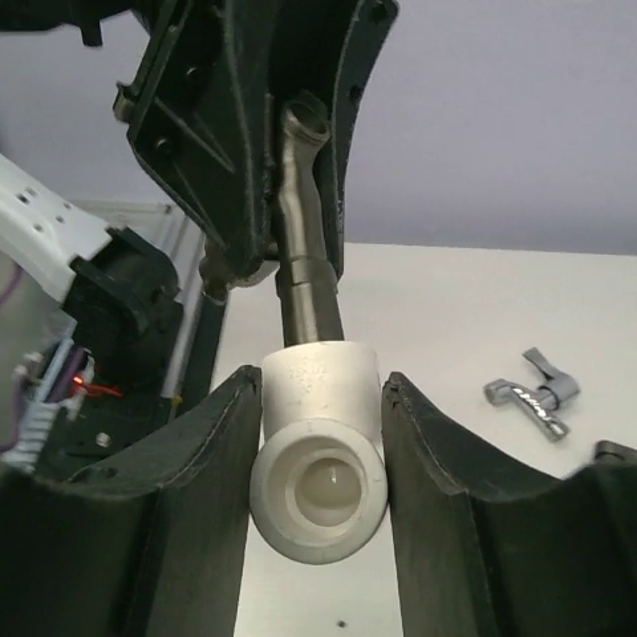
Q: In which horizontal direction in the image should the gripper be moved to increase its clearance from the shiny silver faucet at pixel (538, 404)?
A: left
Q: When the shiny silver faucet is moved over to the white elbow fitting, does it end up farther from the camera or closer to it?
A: closer
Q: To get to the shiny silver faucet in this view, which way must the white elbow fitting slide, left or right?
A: right
